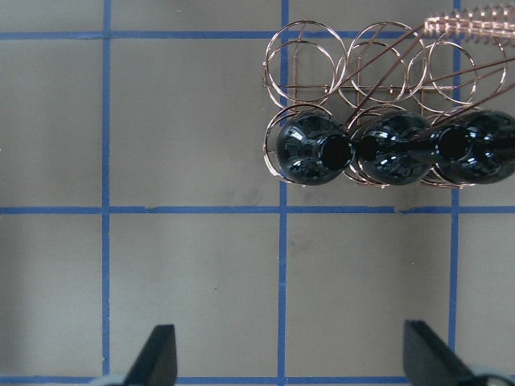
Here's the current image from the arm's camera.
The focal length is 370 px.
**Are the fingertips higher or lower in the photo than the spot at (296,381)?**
In the photo, the fingertips appear higher than the spot at (296,381).

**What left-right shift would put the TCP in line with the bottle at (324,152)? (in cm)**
Maybe 3 cm to the right.

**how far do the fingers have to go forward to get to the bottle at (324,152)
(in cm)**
It's 11 cm.

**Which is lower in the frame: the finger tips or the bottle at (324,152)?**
The finger tips are lower in the frame.

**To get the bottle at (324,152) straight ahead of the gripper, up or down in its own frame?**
It's up.

